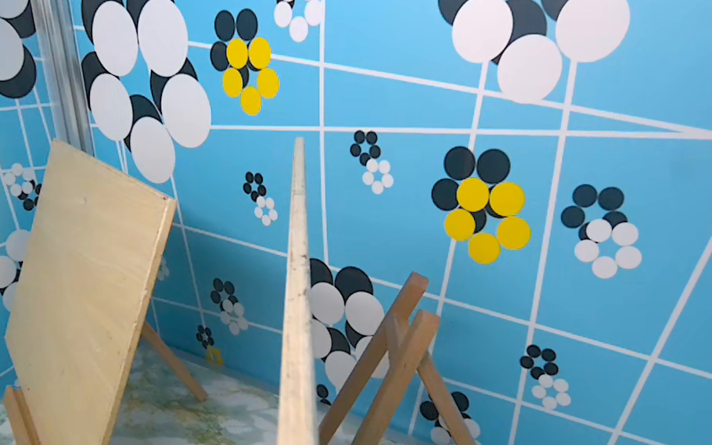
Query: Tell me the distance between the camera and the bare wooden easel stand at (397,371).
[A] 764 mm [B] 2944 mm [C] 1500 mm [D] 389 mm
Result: D
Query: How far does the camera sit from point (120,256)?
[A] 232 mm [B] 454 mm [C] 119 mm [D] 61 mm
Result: B
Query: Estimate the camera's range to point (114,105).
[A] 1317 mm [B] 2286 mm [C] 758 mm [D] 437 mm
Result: C
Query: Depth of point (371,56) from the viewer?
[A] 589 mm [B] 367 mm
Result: A
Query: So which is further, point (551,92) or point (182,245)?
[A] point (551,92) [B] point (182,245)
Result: B
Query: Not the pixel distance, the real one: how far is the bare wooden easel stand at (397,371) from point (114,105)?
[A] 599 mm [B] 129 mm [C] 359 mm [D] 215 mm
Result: A
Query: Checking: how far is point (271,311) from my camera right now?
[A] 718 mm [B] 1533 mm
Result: A
